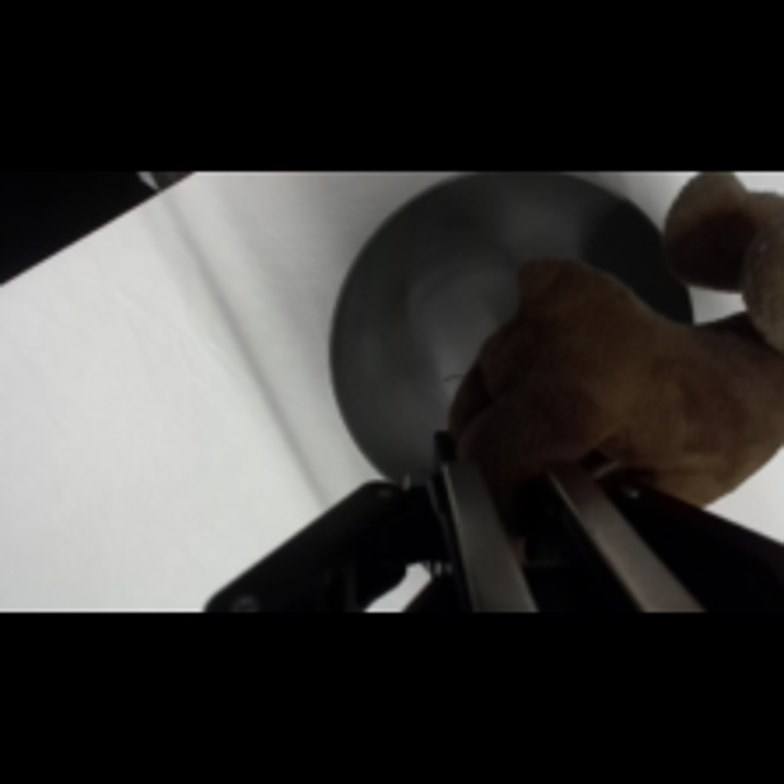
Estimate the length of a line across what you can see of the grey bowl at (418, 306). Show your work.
Physical size ≈ 16.5 cm
Edges: (332, 386), (639, 210)
Size in the image = √((639 − 332)² + (386 − 210)²) = 354 px
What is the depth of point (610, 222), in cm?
20.3
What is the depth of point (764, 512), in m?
0.277
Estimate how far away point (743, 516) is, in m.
0.278
